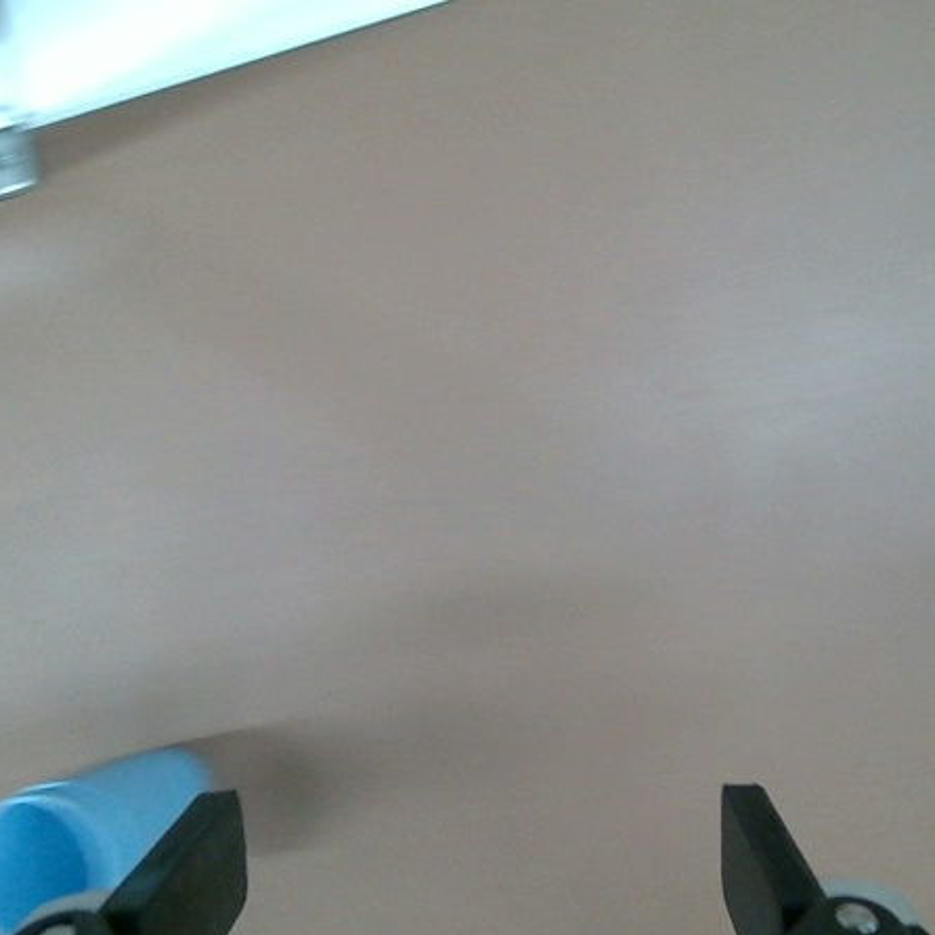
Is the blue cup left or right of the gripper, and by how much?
0.223 m left
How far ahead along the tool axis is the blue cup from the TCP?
Approximately 0.274 m
